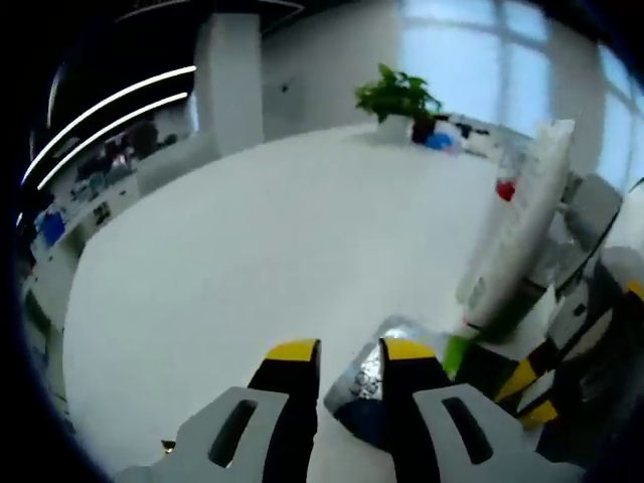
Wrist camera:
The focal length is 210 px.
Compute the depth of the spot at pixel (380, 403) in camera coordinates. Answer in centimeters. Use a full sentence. Looking through the camera, the spot at pixel (380, 403) is about 13 cm away.
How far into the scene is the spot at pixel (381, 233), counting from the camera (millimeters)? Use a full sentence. The range from the camera to the spot at pixel (381, 233) is 295 mm.
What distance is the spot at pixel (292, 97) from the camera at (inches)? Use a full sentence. The spot at pixel (292, 97) lies at roughly 94 in from the camera.
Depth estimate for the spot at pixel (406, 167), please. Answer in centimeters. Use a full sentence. Relative to the camera, the spot at pixel (406, 167) sits at a depth of 54 cm.
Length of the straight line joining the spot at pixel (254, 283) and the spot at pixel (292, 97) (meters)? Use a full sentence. The straight-line distance between the spot at pixel (254, 283) and the spot at pixel (292, 97) is 3.09 m.
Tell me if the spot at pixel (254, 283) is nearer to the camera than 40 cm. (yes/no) yes
